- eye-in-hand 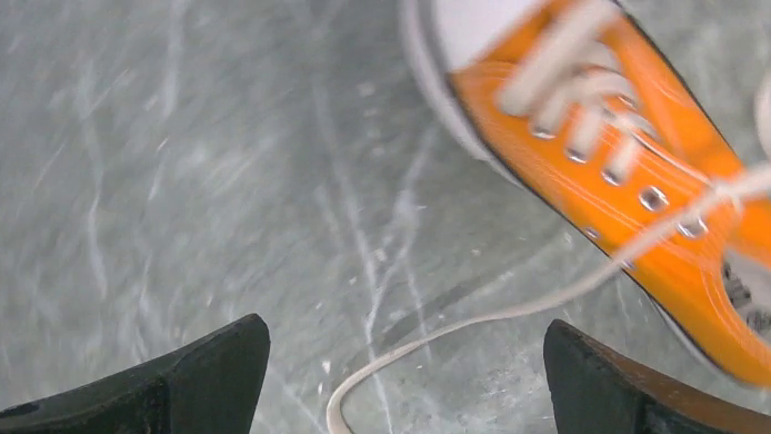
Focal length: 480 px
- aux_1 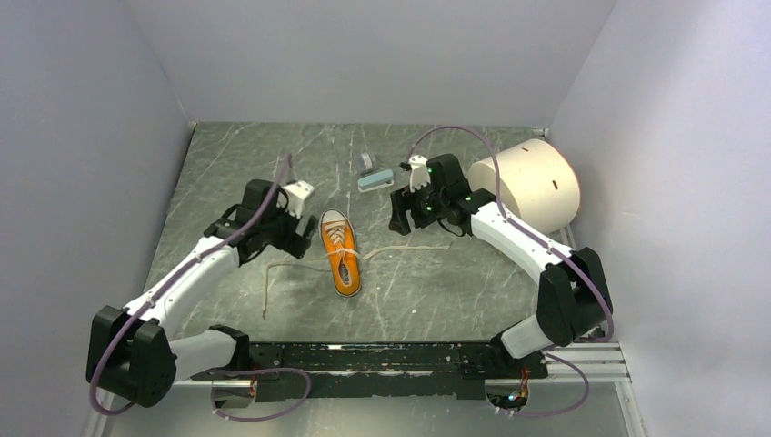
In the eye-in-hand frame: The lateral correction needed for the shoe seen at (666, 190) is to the right.
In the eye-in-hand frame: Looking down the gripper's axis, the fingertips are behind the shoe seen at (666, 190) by 5.9 centimeters.
